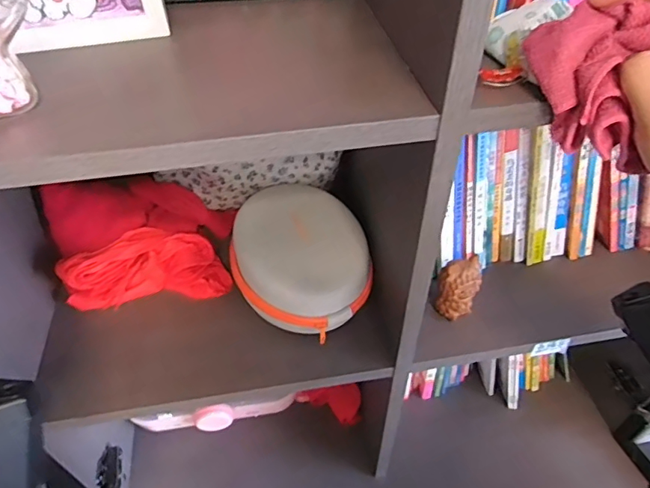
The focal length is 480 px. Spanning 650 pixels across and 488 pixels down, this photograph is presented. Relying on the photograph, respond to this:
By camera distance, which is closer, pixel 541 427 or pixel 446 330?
pixel 446 330

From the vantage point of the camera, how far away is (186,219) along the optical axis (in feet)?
1.955

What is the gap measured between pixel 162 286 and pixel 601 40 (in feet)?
1.601

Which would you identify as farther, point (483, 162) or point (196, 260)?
point (196, 260)

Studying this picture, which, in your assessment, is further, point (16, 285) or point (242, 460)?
point (242, 460)

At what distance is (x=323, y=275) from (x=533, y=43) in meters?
0.287

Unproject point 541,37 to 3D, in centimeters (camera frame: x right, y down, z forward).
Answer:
(13.1, -12.5, 29.6)

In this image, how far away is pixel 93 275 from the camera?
0.506 meters

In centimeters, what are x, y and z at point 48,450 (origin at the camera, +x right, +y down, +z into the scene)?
(-29.7, 22.2, 51.3)

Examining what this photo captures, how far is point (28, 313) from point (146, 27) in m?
0.327

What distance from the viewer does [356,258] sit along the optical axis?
1.672 ft

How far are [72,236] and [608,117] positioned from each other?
1.769 ft

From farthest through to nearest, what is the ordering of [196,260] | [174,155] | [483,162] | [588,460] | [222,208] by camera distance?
[588,460] → [222,208] → [196,260] → [483,162] → [174,155]

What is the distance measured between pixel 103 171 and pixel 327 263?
267mm

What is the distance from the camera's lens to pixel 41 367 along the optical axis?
51.1 cm

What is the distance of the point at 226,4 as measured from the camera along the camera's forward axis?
0.430 meters

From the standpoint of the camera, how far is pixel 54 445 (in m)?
0.525

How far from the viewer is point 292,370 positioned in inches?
20.18

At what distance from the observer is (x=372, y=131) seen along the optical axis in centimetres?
29.4

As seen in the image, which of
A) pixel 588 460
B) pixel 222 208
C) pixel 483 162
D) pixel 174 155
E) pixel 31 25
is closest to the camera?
pixel 174 155

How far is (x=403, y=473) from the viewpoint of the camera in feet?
2.439

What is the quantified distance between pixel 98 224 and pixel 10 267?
106mm

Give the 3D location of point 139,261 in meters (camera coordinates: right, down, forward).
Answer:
(-0.213, 0.020, 0.549)
